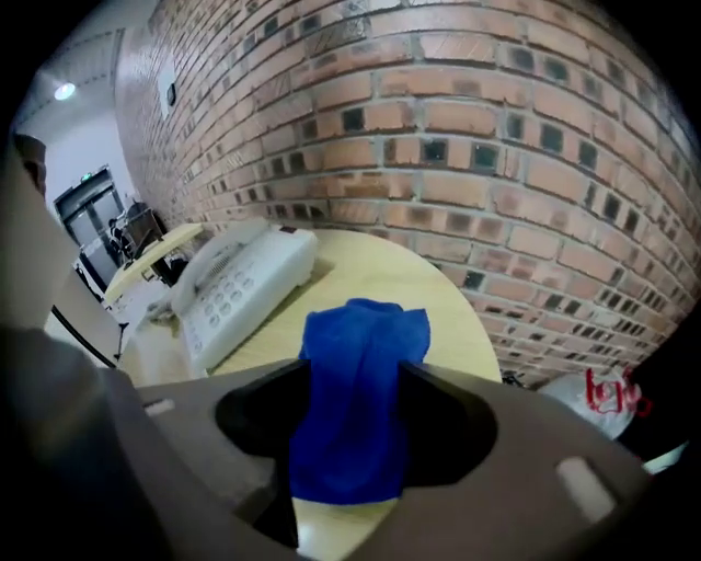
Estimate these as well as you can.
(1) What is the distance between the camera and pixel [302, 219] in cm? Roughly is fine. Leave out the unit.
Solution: 43
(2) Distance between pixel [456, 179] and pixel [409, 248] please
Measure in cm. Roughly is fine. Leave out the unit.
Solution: 17
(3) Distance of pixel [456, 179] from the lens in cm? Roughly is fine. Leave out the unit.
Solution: 22
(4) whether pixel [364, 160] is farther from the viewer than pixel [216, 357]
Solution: yes
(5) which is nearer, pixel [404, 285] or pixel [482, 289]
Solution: pixel [404, 285]
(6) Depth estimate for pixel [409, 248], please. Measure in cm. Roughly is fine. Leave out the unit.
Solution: 35
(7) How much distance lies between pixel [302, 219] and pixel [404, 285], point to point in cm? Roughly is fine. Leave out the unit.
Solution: 34
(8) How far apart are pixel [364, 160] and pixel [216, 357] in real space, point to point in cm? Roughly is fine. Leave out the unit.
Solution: 37
